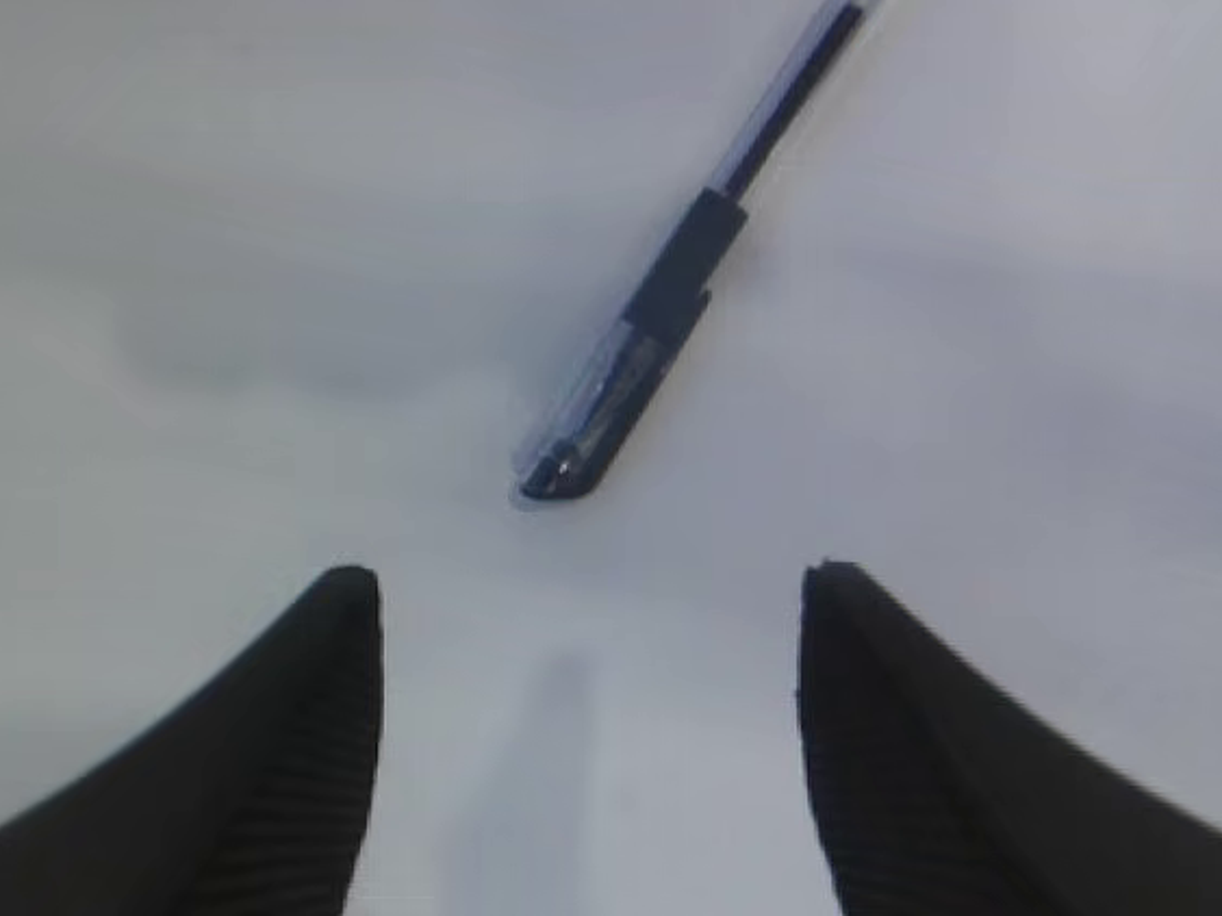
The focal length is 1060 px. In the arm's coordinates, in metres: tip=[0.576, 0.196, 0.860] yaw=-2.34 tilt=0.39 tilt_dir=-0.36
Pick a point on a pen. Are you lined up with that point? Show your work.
Pen: pixel (624, 374)
Spot straight below the gripper: (659, 517)
Gap right in the image ~ -0.007 m
Gap up in the image ~ 0.028 m
Image right, in the arm's axes = (cos(yaw), sin(yaw)) = (cos(-2.34), sin(-2.34)) = (-0.696, -0.718)
Image up, in the arm's axes = (-sin(yaw), cos(yaw)) = (0.718, -0.696)
Move = gap right * image right + gap up * image up = -0.007 * (-0.696, -0.718) + 0.028 * (0.718, -0.696) = (0.025, -0.014) m
Goal = tip + move = (0.576, 0.196) + (0.025, -0.014) = (0.601, 0.182) m
Length of the move = sqrt(0.025**2 + (-0.014)**2) = 0.029 m
Lined up (within 0.02 m)? 0.029 >= 0.02, so no
